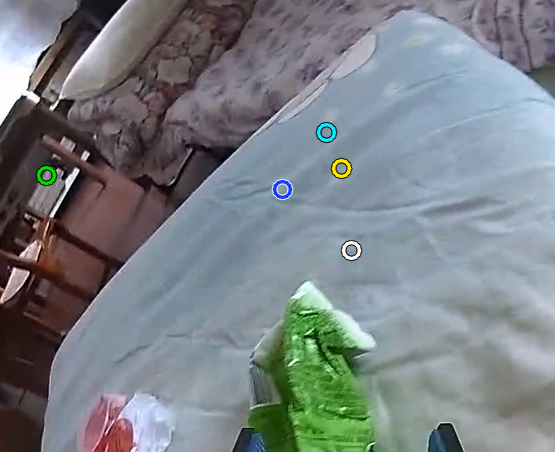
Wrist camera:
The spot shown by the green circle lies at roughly 3.29m from the camera.
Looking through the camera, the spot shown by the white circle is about 0.22m away.
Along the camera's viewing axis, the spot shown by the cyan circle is 0.29m out.
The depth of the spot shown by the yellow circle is 0.26m.
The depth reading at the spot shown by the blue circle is 0.29m.
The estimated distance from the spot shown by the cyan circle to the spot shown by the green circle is 3.46m.
